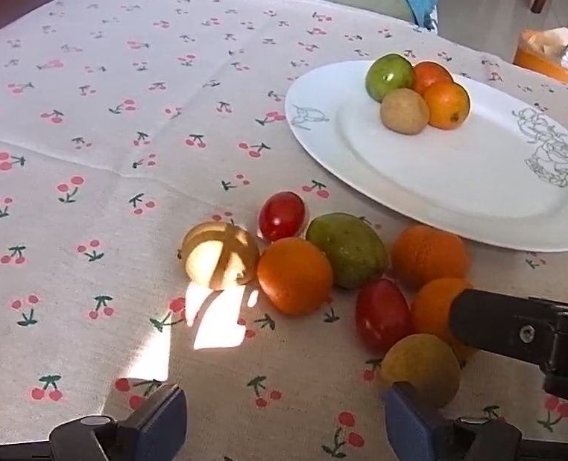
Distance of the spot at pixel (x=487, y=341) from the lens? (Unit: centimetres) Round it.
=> 16 cm
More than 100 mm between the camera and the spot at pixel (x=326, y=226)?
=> Yes
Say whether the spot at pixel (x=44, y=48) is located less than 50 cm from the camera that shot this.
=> Yes
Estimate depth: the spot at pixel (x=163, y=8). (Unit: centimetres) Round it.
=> 44 cm
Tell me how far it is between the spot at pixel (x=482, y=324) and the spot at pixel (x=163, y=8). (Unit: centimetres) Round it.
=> 39 cm
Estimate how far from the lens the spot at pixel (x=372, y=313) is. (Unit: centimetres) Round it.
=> 21 cm
